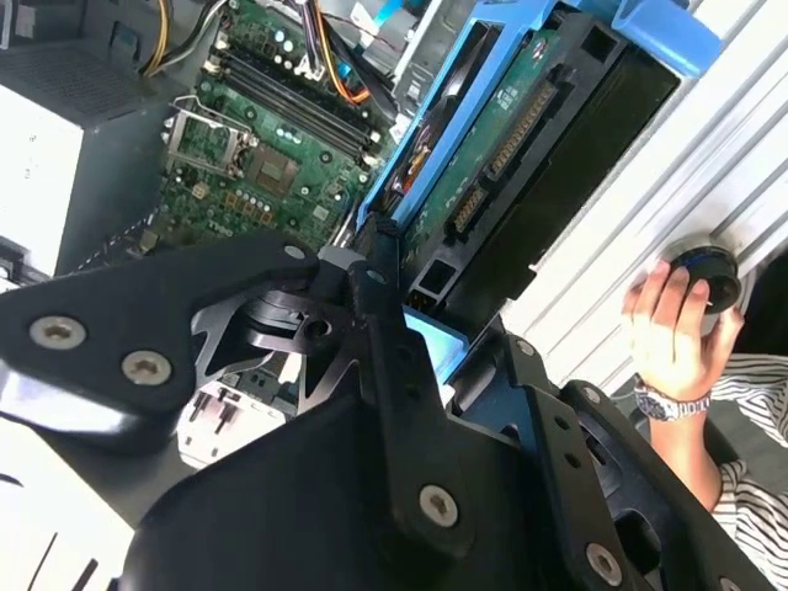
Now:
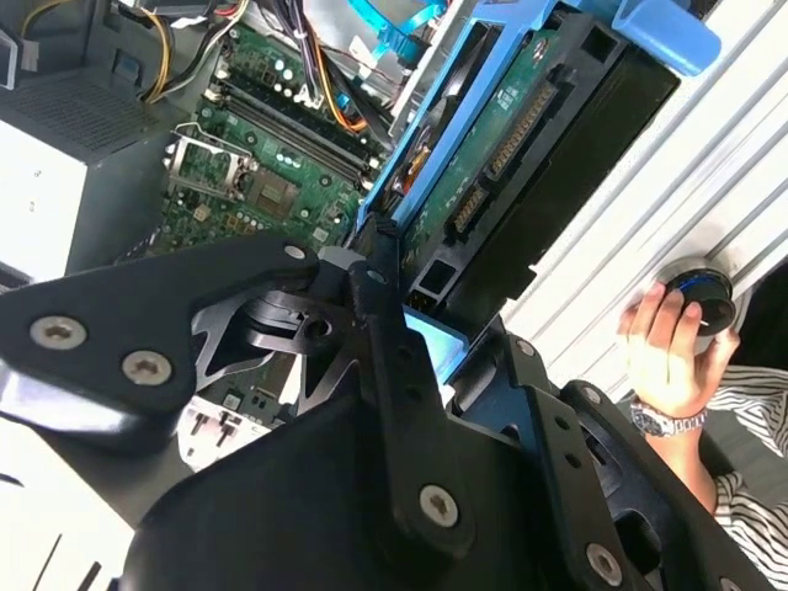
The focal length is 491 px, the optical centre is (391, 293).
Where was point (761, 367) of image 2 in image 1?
[764, 354]
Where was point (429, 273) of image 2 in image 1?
moved
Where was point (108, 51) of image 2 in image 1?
[106, 23]
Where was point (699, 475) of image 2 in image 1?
[704, 463]
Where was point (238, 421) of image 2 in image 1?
[237, 398]
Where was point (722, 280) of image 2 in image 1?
[727, 257]
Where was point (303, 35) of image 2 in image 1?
[304, 2]
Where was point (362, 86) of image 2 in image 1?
[364, 56]
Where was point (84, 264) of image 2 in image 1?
[79, 242]
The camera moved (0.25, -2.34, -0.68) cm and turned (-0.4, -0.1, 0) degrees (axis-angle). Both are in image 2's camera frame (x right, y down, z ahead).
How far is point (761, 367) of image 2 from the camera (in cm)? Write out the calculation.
Same point in image 1: (764, 354)
Lens distortion: small
Without the rotation = (764, 354) rotated by (0.4, 0.1, 0) degrees = (765, 351)
Parallax in y = 351 − 367 = -16 px
Pixels from centre = 351 − 293 = 58 px
Depth = (focal length × move down − pixels from centre × move ahead) ÷ parallax = (491 × (-2.34) − 58 × (-0.68)) ÷ (-16) = (-1148.94 − (-39.44)) ÷ (-16) = -1109.5 ÷ (-16) = 69.3 cm
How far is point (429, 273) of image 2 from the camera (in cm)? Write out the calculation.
Same point in image 1: it moved, so can't triangulate
Estimated depth ≈ 12.7 cm
